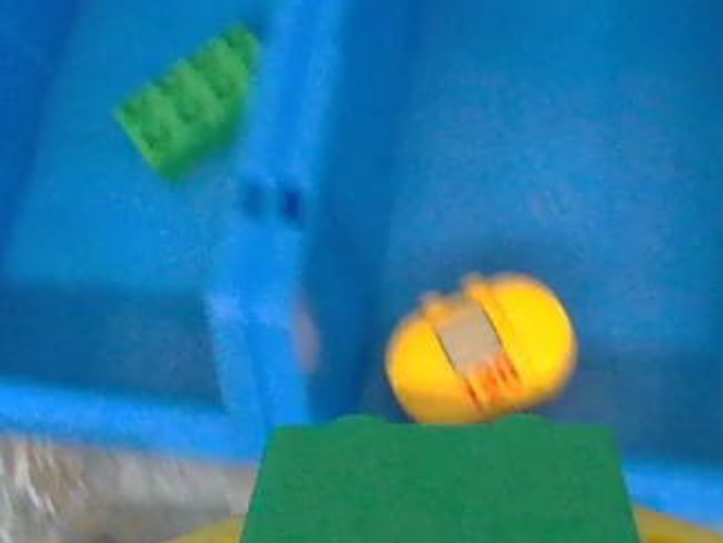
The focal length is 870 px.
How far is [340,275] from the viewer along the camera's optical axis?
0.271 metres

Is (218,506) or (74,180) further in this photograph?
(74,180)

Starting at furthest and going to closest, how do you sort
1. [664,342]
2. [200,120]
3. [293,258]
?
[200,120] > [664,342] > [293,258]

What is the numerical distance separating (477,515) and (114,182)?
0.320m

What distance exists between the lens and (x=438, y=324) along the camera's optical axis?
0.293 meters

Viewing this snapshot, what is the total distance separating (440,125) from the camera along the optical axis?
347 mm

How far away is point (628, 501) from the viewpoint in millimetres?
67

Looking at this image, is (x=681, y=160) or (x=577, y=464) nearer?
(x=577, y=464)

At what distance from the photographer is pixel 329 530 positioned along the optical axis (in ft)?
0.220

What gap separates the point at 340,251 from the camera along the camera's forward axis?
26.7cm

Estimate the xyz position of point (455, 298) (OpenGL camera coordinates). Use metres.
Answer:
(0.033, -0.009, -0.298)

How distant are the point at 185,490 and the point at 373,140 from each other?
0.146m

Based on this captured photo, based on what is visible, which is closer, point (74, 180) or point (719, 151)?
point (719, 151)

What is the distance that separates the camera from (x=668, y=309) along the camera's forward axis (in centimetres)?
31.4

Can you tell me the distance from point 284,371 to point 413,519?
17.1cm

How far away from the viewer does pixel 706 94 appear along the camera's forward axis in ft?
1.092

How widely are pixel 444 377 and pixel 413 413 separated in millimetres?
16

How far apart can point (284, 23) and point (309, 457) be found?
0.634ft

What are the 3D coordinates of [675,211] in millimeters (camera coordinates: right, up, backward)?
(120, 23, -323)

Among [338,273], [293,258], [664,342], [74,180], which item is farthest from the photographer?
[74,180]

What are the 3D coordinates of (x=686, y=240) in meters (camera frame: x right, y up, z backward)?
(0.123, 0.012, -0.319)

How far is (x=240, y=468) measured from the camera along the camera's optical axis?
327 millimetres

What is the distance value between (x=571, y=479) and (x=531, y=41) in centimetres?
30.8
